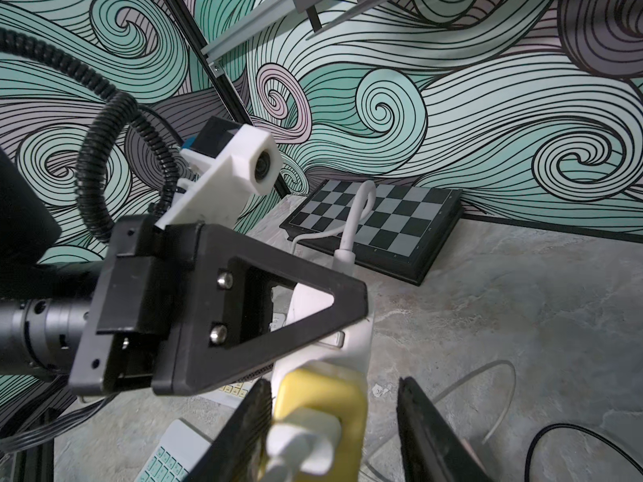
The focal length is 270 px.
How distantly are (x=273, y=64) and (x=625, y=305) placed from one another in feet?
2.185

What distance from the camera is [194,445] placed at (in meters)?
0.394

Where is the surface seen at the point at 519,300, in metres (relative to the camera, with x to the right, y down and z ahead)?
(0.250, 0.070, 0.334)

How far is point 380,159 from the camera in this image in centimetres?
55.5

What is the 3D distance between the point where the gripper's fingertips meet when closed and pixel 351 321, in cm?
3.2

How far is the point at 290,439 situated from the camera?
81mm

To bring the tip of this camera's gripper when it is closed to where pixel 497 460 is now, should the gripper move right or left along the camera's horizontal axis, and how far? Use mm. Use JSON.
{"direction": "right", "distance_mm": 161}

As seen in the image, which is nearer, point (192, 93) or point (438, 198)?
point (438, 198)

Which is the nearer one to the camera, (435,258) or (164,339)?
(164,339)

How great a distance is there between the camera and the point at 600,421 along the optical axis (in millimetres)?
236

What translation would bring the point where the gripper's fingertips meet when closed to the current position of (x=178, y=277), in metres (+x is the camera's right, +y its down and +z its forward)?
(-0.068, -0.035, 0.029)

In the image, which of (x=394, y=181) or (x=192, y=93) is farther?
(x=192, y=93)

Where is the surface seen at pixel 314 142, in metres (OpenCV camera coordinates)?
(-0.016, -0.223, 0.656)

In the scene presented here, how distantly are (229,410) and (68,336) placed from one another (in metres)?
0.341

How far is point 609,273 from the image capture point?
0.311 meters

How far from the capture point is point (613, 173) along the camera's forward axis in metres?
0.334

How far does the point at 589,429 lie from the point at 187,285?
13.37 inches

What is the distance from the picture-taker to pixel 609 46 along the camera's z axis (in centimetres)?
27.1

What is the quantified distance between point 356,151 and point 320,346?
51.9 centimetres

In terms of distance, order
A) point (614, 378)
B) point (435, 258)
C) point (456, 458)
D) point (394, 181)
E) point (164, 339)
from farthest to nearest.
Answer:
point (394, 181) > point (435, 258) > point (614, 378) > point (164, 339) > point (456, 458)

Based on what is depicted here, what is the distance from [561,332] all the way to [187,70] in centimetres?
84.6

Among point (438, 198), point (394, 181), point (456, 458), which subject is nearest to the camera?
point (456, 458)

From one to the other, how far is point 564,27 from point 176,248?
425 millimetres

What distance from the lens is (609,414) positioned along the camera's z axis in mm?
236

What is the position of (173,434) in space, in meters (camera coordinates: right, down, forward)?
(-0.226, 0.274, 0.422)

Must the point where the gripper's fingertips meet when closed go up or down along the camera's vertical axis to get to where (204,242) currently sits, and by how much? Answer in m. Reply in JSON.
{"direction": "up", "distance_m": 0.049}

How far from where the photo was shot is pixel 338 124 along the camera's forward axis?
0.567m
